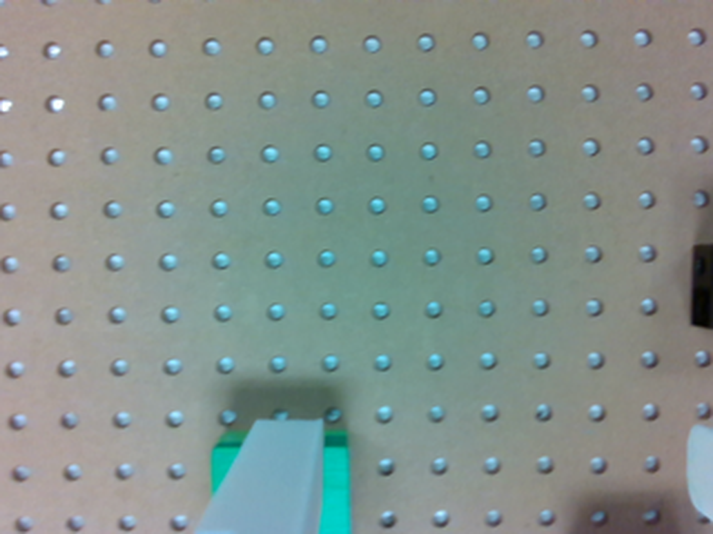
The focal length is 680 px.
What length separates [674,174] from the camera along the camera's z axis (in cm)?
31.9

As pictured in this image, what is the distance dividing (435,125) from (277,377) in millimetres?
139

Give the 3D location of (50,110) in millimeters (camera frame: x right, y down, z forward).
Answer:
(-142, -72, 319)

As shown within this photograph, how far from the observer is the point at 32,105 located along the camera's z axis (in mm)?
319

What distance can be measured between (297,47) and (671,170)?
182mm

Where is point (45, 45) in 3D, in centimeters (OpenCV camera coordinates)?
(-14.4, -10.2, 31.8)

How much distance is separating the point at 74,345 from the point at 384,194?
162mm

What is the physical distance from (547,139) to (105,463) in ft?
0.84

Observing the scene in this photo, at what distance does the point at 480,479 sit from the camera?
326 millimetres

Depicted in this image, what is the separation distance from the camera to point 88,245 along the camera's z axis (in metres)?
0.32

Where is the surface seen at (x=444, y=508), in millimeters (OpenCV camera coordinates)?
(41, 115, 326)

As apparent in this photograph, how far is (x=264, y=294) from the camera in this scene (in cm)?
32.2

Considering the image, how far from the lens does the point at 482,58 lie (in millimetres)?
316

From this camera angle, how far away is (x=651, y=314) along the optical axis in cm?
32.1

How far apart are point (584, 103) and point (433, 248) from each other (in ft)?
0.31

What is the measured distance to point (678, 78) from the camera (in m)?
0.32

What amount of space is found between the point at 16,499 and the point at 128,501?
5.3 cm

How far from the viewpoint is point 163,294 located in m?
0.32
